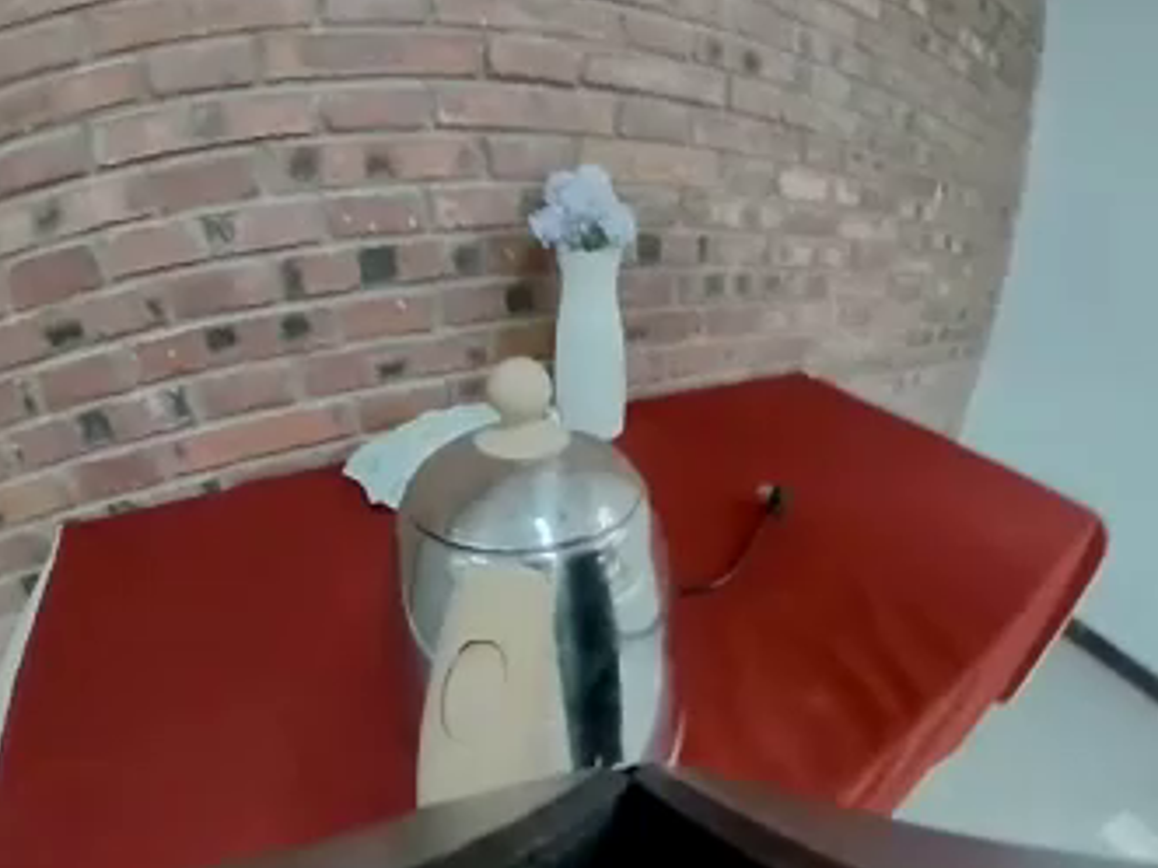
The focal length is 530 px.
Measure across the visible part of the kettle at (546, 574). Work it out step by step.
Real size ≈ 10.3 cm
Endpoints: (400, 587), (661, 565)
Size in the image = sqrt((661 - 400)^2 + (587 - 565)^2) = 262 px
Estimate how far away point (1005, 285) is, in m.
1.324
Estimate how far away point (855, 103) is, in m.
0.771
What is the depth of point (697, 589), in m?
0.454
